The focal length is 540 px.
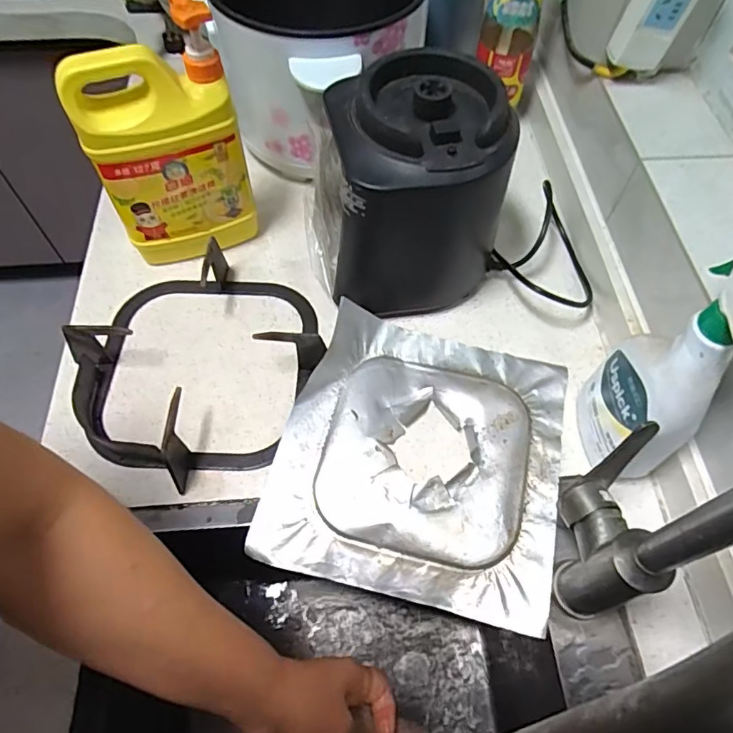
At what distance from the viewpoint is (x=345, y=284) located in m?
0.555

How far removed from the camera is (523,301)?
0.605m

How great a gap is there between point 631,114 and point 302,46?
35.9cm

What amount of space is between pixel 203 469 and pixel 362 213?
27.5 centimetres

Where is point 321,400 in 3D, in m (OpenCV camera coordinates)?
(-0.044, 0.033, 0.531)

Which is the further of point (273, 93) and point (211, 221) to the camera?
point (273, 93)

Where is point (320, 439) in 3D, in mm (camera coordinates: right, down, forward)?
(-45, 70, 518)

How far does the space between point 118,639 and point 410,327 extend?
15.20 inches

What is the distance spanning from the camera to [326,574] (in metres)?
0.473

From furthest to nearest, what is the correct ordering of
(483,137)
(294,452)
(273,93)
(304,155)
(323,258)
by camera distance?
(273,93), (304,155), (323,258), (294,452), (483,137)

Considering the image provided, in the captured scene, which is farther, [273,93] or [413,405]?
[273,93]

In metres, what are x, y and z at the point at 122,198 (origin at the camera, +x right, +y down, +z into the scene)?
(-0.247, -0.170, 0.544)

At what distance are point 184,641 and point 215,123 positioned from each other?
437mm

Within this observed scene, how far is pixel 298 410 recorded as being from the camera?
52.2 cm

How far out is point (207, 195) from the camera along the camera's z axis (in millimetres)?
567

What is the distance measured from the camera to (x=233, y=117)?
52.1 centimetres

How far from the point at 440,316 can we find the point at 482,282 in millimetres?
69

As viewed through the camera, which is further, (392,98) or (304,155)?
(304,155)

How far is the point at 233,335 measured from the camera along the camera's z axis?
1.900 ft

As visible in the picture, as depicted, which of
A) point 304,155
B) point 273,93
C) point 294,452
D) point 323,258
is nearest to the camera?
point 294,452

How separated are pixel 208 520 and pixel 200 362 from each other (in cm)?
16.5

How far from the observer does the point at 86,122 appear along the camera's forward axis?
18.95 inches

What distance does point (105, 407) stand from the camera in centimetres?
54.1
